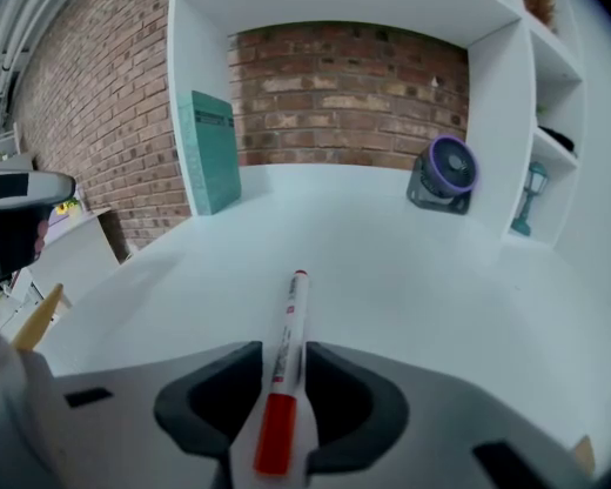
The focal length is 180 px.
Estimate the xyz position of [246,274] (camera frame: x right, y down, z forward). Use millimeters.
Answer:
(-65, 33, 185)

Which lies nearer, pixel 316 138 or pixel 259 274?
pixel 259 274

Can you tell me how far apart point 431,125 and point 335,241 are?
0.571m

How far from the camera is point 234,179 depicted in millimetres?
424

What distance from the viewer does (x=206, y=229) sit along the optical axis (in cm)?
28.3

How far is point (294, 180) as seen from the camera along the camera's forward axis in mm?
510

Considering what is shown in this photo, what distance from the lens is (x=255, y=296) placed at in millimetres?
157

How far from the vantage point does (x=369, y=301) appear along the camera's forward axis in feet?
0.510

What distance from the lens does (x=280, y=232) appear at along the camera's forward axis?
10.93 inches

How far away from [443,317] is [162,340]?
24.5 cm

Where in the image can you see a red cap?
[276,434]

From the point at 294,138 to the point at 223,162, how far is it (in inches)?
10.35

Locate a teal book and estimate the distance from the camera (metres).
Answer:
[210, 148], 0.310 metres

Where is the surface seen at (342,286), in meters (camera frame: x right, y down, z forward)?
(0.037, 0.041, 0.173)

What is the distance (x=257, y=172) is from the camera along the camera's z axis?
50.5cm

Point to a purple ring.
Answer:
(442, 175)

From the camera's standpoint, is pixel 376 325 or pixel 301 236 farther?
pixel 301 236

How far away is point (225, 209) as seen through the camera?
0.376 meters

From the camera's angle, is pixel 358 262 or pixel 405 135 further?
pixel 405 135

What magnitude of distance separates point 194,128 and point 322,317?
0.366 metres
